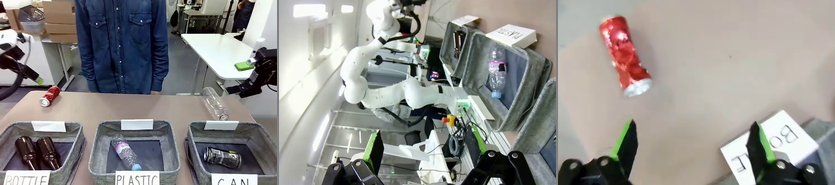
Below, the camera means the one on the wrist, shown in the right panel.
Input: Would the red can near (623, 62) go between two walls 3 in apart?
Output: yes
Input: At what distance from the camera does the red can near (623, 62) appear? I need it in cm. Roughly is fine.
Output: 31 cm
